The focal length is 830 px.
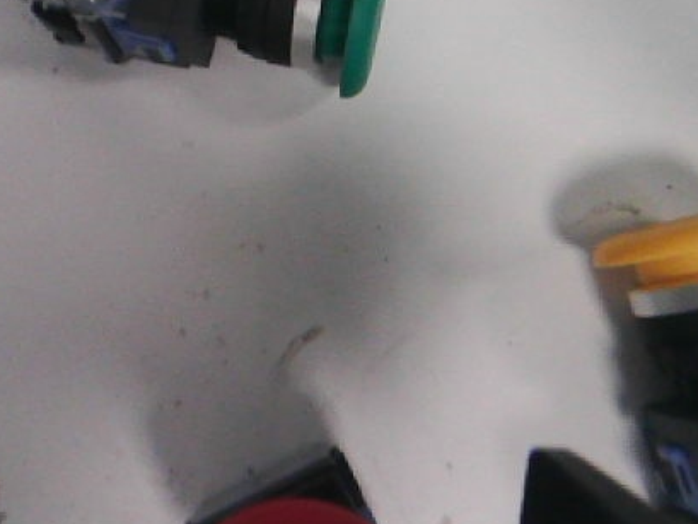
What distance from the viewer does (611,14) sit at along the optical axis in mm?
209

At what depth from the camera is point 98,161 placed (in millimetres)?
198

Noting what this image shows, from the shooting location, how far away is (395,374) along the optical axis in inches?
7.89

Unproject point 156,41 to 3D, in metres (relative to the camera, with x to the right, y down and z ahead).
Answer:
(-0.043, -0.049, 0.183)

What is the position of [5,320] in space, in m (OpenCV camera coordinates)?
(-0.081, 0.014, 0.193)

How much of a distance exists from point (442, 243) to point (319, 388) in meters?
0.045

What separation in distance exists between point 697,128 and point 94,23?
5.62 inches

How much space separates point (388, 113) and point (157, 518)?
10.9 cm

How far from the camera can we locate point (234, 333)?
0.198m

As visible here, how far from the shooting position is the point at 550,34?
8.18 inches

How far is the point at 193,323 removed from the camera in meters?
0.198

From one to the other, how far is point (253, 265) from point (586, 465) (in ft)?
0.370

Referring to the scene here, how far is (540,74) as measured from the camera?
0.679ft

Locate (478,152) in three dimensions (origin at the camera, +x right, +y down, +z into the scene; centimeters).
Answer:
(3.1, -2.6, 20.5)

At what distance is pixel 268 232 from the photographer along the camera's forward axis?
0.201m

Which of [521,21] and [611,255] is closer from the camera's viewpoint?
[611,255]

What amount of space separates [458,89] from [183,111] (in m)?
0.067

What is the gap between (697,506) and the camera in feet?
0.594

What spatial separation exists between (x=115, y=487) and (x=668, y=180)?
0.149 meters
